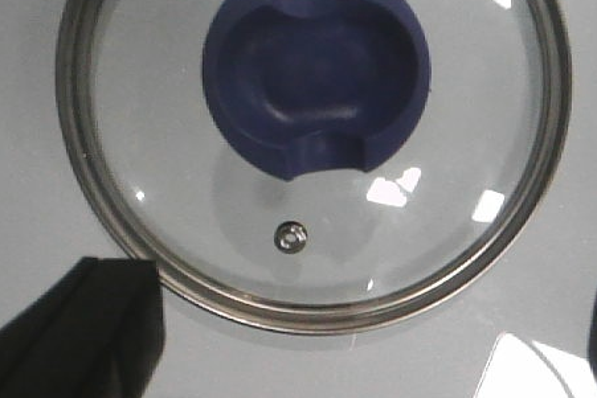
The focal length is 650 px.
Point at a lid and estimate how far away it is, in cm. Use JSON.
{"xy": [315, 65], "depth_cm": 18.5}
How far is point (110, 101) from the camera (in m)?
0.229
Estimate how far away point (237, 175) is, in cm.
23.2
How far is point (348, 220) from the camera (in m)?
0.234
